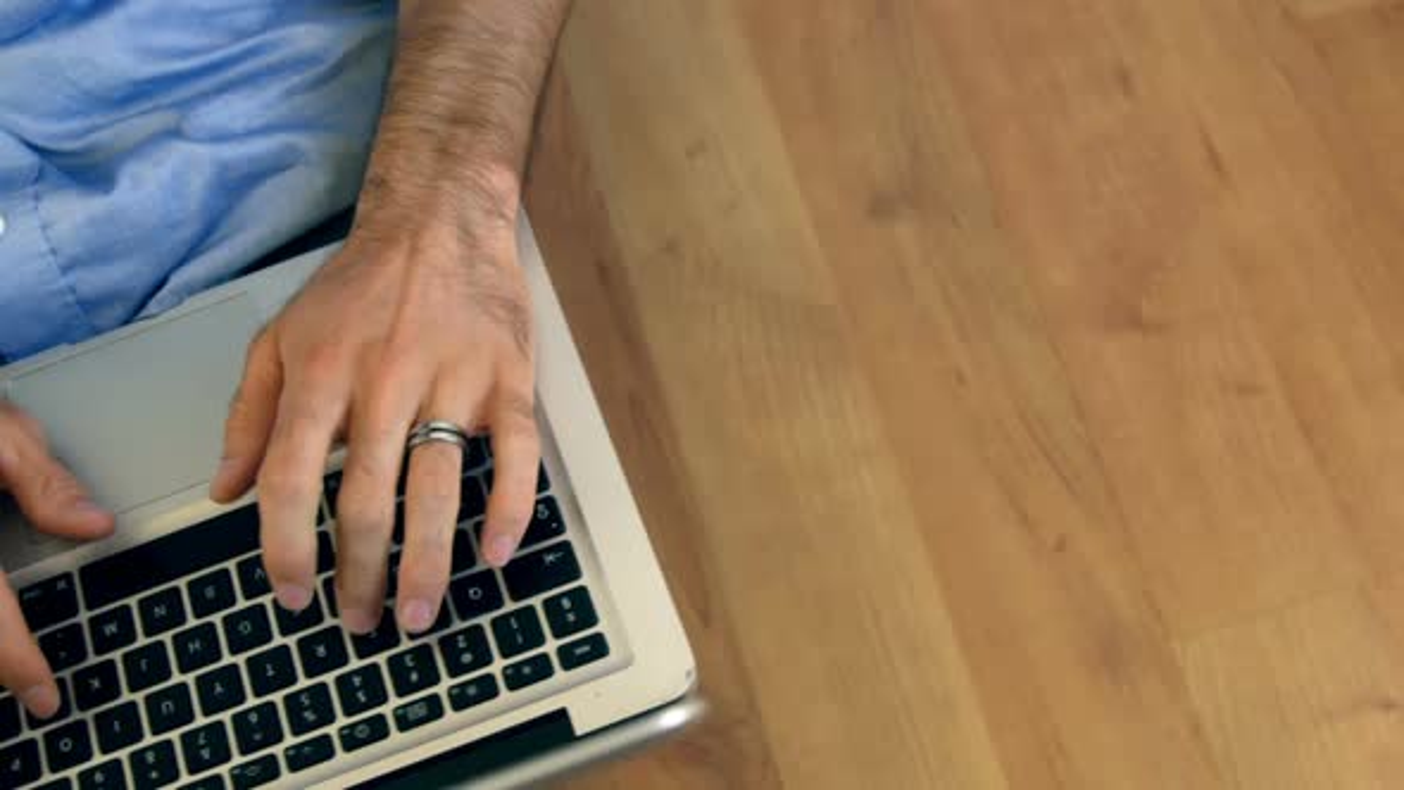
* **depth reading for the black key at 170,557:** 729 mm
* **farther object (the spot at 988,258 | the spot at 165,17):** the spot at 988,258
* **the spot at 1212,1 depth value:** 972 mm
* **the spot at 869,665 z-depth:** 872 mm
